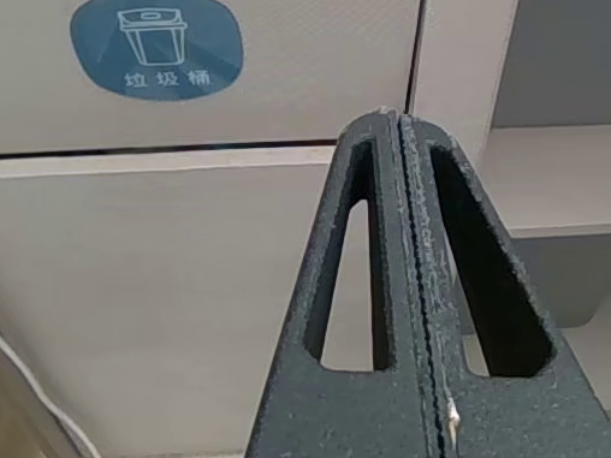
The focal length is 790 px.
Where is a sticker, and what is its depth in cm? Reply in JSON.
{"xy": [153, 31], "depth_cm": 46.3}
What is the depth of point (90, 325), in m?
0.708
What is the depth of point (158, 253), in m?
0.629
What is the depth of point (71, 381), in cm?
79.1
